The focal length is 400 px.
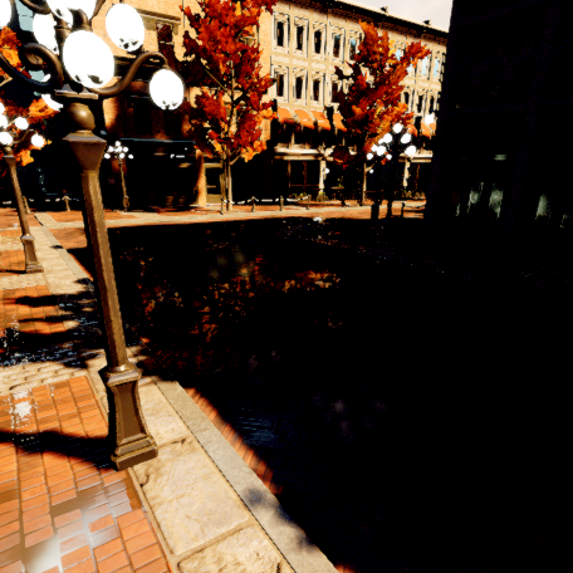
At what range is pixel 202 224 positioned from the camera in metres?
20.0

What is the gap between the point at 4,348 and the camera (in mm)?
5747

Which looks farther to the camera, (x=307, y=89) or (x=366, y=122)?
(x=307, y=89)

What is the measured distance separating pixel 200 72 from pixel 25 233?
55.4ft

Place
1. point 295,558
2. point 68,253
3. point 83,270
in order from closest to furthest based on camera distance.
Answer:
point 295,558
point 83,270
point 68,253

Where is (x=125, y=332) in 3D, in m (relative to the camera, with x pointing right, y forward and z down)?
(-2.56, 6.30, 0.75)

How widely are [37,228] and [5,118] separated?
31.7 feet

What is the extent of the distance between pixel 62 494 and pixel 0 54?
3.09 m

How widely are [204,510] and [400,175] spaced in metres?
39.7

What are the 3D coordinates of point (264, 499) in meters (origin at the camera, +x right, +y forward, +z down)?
(-0.18, 3.01, 1.69)

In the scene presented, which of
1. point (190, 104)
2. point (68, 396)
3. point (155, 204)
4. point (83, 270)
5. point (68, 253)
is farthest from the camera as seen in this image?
point (155, 204)

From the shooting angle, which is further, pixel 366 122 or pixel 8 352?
pixel 366 122

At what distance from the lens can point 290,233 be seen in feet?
56.7

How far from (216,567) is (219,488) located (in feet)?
2.34

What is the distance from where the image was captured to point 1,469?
3.35 m

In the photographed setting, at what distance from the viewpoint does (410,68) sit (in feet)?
121

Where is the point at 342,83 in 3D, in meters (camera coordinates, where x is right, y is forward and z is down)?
(4.28, 33.02, -15.39)

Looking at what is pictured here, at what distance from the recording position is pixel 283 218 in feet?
75.1

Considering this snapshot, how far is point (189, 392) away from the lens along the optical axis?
4.85 metres

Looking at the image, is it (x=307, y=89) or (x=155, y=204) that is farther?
(x=307, y=89)

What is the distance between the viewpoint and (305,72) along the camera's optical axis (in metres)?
31.2

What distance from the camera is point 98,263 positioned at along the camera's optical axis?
9.90 feet

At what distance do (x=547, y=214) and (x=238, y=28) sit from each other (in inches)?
685
